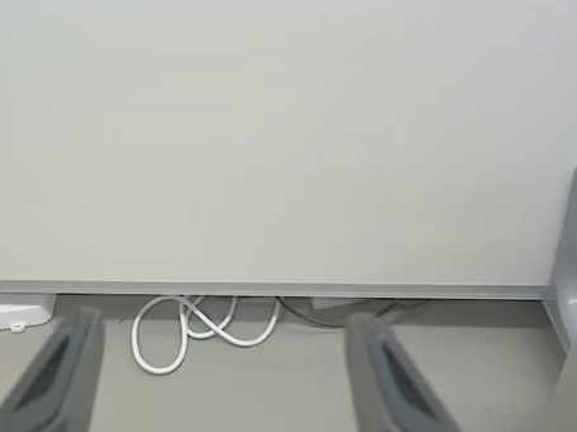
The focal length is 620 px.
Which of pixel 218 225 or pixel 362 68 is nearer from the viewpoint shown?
pixel 362 68

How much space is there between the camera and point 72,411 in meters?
0.080

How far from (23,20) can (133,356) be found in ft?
1.362

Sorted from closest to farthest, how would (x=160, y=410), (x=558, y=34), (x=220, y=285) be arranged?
1. (x=558, y=34)
2. (x=160, y=410)
3. (x=220, y=285)

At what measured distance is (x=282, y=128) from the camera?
66.4cm

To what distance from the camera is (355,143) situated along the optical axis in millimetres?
667

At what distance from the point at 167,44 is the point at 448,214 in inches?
13.69

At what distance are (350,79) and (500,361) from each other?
38.0cm

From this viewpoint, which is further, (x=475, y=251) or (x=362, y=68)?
(x=475, y=251)

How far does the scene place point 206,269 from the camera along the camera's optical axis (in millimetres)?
766

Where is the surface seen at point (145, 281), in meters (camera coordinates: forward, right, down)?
(0.786, -0.189, 0.085)

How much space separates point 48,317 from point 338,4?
1.873 feet

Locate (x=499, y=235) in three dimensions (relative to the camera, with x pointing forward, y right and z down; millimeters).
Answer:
(708, 231, 23)

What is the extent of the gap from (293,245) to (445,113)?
0.222m

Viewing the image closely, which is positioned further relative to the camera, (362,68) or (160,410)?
(160,410)

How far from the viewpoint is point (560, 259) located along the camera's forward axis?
71.5 centimetres

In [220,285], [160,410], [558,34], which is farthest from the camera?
[220,285]

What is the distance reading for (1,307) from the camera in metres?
0.831

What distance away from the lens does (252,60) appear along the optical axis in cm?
63.1

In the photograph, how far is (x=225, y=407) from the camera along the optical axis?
0.695 meters

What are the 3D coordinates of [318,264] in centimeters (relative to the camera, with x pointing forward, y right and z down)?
(74.8, 3.4, 5.9)

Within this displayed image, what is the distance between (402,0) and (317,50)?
0.088 meters

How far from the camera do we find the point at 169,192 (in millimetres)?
715
